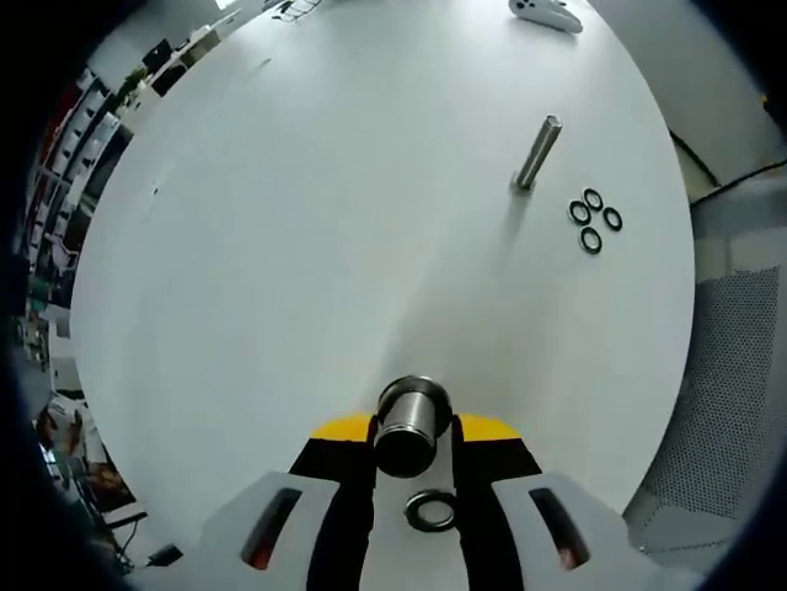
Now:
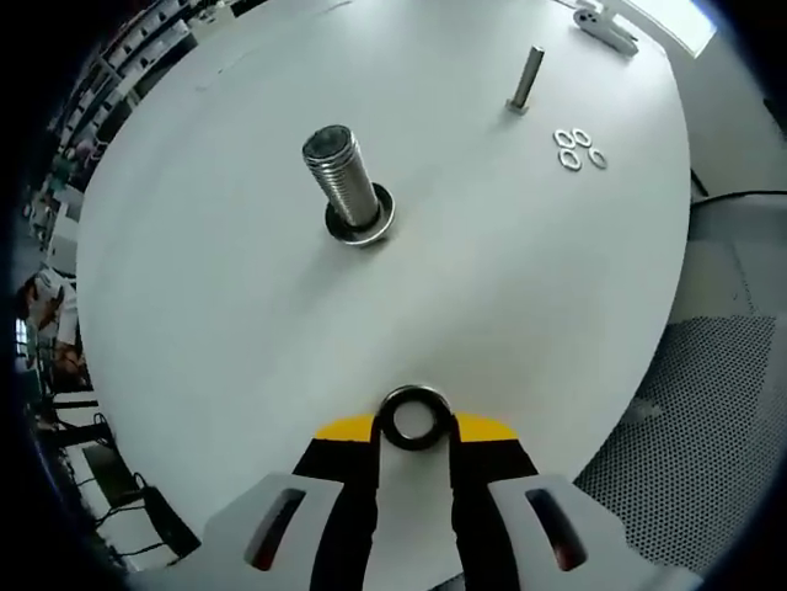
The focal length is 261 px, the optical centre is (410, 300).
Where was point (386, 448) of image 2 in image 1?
hidden
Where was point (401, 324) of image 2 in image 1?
hidden
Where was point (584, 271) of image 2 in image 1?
[617, 362]
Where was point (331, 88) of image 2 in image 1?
[296, 210]
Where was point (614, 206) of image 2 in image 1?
[634, 272]
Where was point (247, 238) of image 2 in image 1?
[292, 432]
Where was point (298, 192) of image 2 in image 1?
[325, 379]
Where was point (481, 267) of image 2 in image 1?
[533, 407]
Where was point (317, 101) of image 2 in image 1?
[288, 237]
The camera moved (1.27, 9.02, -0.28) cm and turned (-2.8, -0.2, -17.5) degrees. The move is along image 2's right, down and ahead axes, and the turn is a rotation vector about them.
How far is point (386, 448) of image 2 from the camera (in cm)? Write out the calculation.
Same point in image 1: hidden, so can't triangulate
Depth by eye ~ 12.3 cm
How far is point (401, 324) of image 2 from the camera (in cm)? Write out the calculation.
Same point in image 1: hidden, so can't triangulate
Depth by eye ~ 13.2 cm
